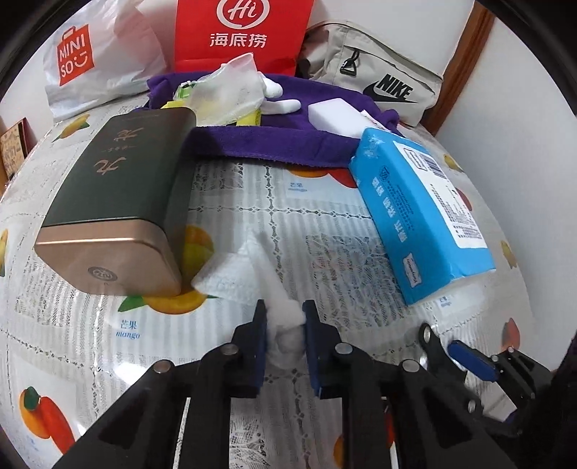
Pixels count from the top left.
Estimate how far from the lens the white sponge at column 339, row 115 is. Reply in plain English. The camera is 21.8 cm from the white sponge at column 339, row 115.
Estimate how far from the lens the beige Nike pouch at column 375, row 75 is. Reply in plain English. The camera is 30.4 cm from the beige Nike pouch at column 375, row 75.
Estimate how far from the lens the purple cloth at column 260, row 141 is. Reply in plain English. The camera is 16.9 cm from the purple cloth at column 260, row 141.
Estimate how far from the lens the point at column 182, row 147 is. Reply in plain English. The camera is 11.1 cm from the point at column 182, row 147.
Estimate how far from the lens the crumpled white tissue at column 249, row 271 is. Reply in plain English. The camera is 13.9 cm from the crumpled white tissue at column 249, row 271.
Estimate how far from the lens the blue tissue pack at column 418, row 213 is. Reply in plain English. The camera is 13.1 cm from the blue tissue pack at column 418, row 213.
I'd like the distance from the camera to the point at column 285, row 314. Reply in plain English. Approximately 10.8 cm.
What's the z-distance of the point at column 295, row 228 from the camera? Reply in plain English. I'd estimate 16.7 cm.
